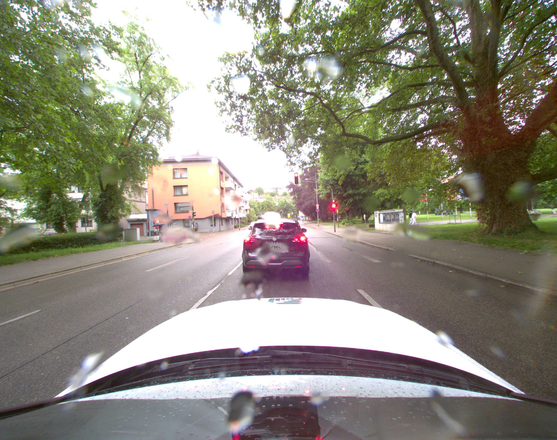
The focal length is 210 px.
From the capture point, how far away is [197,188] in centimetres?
3387

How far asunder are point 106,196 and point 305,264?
18.8 m

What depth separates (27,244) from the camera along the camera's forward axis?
11.9 metres

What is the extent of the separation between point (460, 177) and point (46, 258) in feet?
64.0

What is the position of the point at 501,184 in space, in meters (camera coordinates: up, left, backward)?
(1.45, -9.48, -9.02)

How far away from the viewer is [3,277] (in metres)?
6.65

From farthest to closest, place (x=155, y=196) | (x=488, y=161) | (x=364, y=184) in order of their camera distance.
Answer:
(x=364, y=184) > (x=155, y=196) > (x=488, y=161)

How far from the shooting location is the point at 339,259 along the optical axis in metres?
7.90

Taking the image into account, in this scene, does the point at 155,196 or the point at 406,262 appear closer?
the point at 406,262

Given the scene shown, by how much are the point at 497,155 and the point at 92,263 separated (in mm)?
18216

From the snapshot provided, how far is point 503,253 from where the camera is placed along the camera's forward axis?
22.8ft

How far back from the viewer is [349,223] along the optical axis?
29576 mm

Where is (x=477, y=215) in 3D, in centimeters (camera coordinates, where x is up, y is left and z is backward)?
(16, -936, -1001)

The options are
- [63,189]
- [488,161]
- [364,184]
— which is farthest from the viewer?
[364,184]

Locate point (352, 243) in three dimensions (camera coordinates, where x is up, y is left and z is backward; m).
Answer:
(-1.54, -4.34, -12.89)

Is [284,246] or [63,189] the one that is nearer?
[284,246]

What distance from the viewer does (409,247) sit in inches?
367

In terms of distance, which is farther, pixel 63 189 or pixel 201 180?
pixel 201 180

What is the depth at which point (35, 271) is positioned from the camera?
7.37 meters

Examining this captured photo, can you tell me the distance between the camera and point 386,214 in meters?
18.4

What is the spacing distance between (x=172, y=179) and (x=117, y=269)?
29664 millimetres

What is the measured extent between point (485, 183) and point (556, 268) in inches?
230

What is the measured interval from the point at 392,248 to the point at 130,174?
17.7 m
